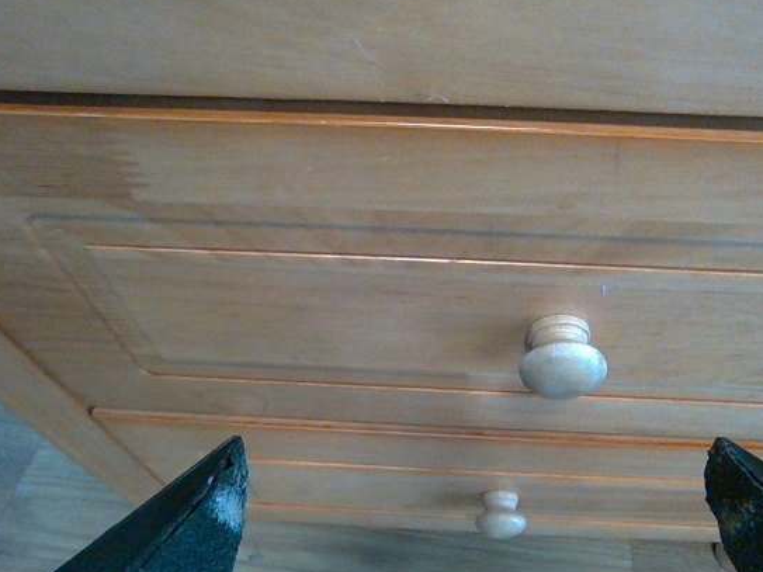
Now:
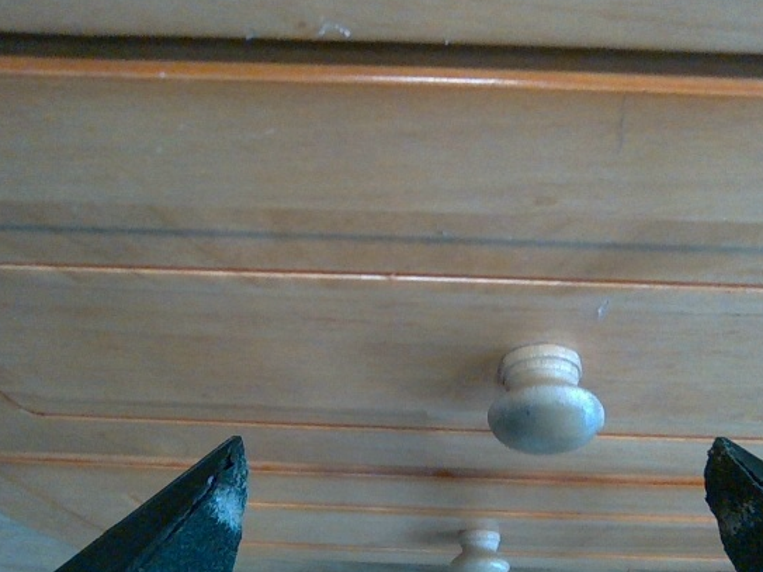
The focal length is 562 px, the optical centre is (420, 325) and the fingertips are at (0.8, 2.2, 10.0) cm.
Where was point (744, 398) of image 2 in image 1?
[717, 363]
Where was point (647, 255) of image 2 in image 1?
[637, 246]
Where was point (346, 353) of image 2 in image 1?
[411, 321]
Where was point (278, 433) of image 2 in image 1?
[344, 393]
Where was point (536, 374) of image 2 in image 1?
[556, 336]
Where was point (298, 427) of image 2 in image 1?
[362, 387]
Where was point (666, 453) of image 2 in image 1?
[659, 414]
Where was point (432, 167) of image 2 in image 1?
[489, 183]
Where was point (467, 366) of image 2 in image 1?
[502, 333]
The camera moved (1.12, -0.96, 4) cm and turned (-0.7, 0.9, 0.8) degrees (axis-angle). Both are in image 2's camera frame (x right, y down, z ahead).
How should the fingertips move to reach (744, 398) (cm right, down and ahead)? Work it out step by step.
Same point in image 1: (717, 363)
Lens distortion: small
Without the rotation = (717, 363) rotated by (0.7, -0.9, -0.8) degrees = (706, 352)
Parallax in y = 352 − 398 = -46 px
Pixels from centre = 352 − 325 = 27 px
Depth = (focal length × move down − pixels from centre × move ahead) / parallax = (562 × (-0.96) − 27 × 4) / (-46) = (-539.52 − 108) / (-46) = -647.52 / (-46) = 14.1 cm
Right of the camera = (x − centre x) × depth / focal length = (744 − 420) × 14.1 / 562 = 8.1 cm
Down from the camera = (y − centre y) × depth / focal length = (398 − 325) × 14.1 / 562 = 1.8 cm
From the fingertips = (right, down, depth) − fingertips = (8.1, 1.8, 14.1) − (0.8, 2.2, 10.0) = (7.3, -0.4, 4.1) cm
Between the fingers? no
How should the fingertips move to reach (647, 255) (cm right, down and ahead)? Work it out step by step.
Same point in image 1: (637, 246)
Lens distortion: small
Without the rotation = (637, 246) rotated by (0.7, -0.9, -0.8) degrees = (626, 237)
Parallax in x = 626 − 647 = -21 px
Pixels from centre = 626 − 420 = 206 px
Depth = (focal length × move right − pixels from centre × move ahead) / parallax = (562 × 1.12 − 206 × 4) / (-21) = (629.44 − 824) / (-21) = -194.56 / (-21) = 9.3 cm
Right of the camera = (x − centre x) × depth / focal length = (647 − 420) × 9.3 / 562 = 3.8 cm
Down from the camera = (y − centre y) × depth / focal length = (255 − 325) × 9.3 / 562 = -1.2 cm
From the fingertips = (right, down, depth) − fingertips = (3.8, -1.2, 9.3) − (0.8, 2.2, 10.0) = (3.0, -3.4, -0.7) cm
Between the fingers? no
